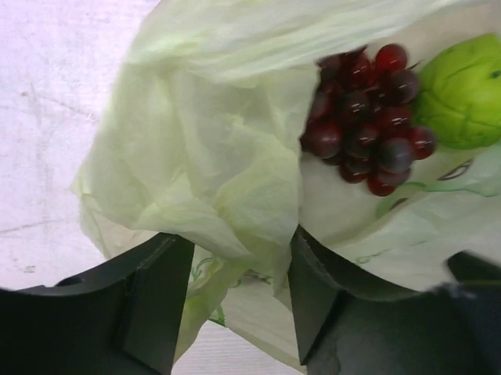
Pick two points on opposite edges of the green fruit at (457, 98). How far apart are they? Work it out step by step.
Real span ≈ 6.4 cm
Opposite edges: (457, 44), (457, 148)
Span in pixels = 148 - 44 = 104 px
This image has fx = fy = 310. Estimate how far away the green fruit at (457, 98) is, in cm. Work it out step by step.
Distance = focal length · real span / span in pixels = 310 · 6.4 / 104 = 19.1 cm
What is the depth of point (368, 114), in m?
0.179
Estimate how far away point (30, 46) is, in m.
0.209
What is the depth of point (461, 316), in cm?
3.1
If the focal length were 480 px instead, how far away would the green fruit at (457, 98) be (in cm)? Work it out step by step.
Distance = focal length · real span / span in pixels = 480 · 6.4 / 104 = 29.5 cm
